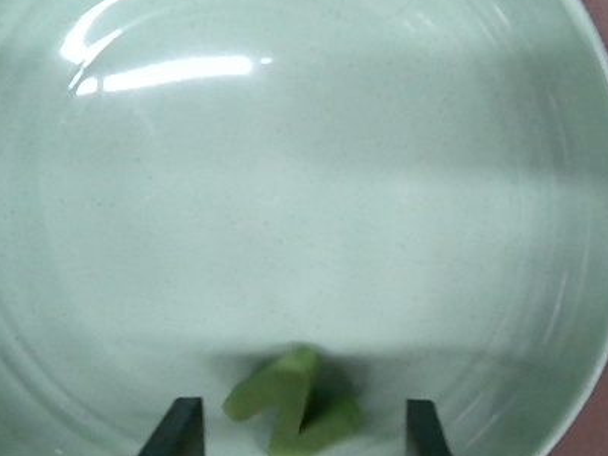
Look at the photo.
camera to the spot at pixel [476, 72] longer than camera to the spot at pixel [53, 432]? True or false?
False
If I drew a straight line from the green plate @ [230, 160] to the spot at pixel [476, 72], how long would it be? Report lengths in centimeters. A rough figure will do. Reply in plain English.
I get 7 cm.
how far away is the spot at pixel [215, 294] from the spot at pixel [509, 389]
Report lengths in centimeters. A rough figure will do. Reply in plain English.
Straight line: 9 cm.
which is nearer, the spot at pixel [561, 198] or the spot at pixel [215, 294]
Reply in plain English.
The spot at pixel [561, 198] is in front.
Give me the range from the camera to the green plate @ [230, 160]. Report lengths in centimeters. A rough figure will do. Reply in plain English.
That's 16 cm.
